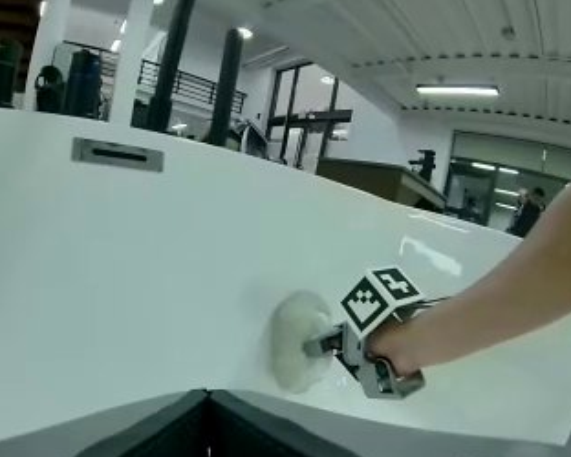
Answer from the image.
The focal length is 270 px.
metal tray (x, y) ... Can't see any metal tray.
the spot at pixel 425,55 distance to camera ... 350.9 centimeters.
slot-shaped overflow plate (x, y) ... 119,156
